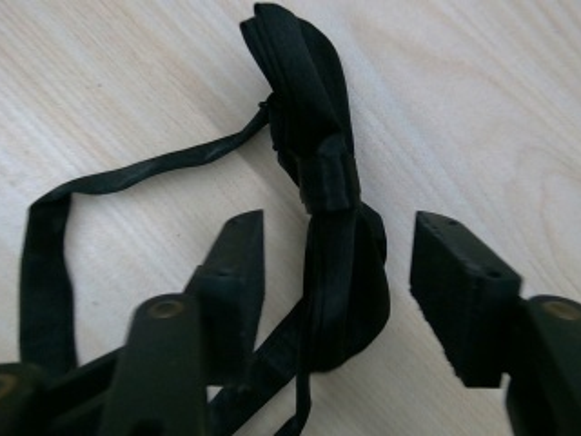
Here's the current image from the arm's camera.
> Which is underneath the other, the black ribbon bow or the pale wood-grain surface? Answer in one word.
Surface
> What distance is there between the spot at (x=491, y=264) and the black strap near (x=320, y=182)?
about 4.0 cm
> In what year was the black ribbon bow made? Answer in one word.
Unknown
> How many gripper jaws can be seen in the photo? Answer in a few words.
Two jaws
